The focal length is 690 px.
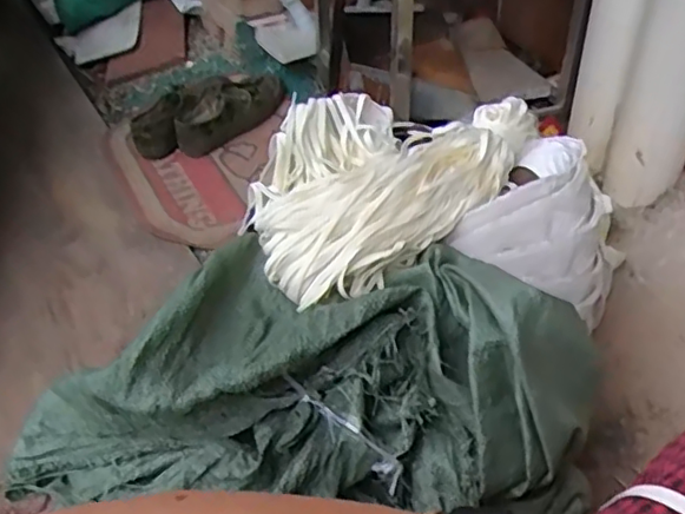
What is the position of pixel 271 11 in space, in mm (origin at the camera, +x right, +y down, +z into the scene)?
(-160, -559, 1584)

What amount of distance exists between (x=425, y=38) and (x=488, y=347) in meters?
0.881

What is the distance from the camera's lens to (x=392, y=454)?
616 millimetres

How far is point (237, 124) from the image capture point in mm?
1340

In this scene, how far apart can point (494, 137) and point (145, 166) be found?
77.0cm

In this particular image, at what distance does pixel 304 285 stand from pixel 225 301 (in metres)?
0.083

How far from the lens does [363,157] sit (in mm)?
775

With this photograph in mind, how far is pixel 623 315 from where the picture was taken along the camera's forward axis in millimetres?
918

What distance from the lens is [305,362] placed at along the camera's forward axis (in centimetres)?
62.3

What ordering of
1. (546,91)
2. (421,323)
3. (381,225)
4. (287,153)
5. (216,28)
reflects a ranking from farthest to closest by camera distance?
(216,28) → (546,91) → (287,153) → (381,225) → (421,323)

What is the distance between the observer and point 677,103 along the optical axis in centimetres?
93.4

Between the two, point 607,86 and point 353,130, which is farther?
point 607,86

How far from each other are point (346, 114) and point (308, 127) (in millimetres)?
48

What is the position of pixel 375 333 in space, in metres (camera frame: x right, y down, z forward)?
(0.031, 0.070, 0.641)

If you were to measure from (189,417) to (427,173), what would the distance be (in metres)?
0.350

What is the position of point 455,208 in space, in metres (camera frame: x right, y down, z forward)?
(0.121, -0.052, 0.738)

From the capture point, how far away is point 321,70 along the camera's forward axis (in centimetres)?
141.1

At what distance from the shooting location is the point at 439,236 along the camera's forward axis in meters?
0.730

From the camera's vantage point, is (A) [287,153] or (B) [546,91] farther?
(B) [546,91]

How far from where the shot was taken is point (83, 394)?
26.48 inches

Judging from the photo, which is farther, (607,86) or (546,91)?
(546,91)

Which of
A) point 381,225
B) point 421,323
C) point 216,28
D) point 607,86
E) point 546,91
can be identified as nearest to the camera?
point 421,323

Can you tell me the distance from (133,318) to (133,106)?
2.085ft
